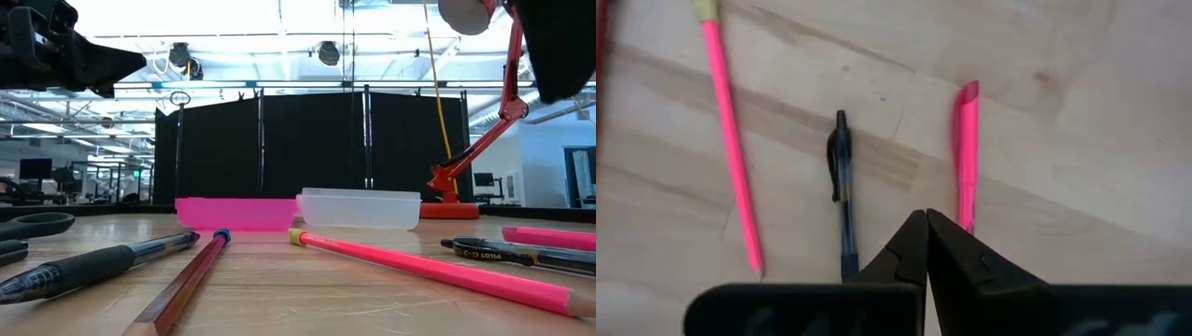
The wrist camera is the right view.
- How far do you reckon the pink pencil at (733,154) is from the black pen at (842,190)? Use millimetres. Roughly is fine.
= 67
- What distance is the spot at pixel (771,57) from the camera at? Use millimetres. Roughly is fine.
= 177
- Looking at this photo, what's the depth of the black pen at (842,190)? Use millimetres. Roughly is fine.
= 181
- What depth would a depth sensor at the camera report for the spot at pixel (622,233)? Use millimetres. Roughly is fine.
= 177
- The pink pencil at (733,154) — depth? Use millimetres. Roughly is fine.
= 176
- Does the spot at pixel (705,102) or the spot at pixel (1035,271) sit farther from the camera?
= spot at pixel (1035,271)
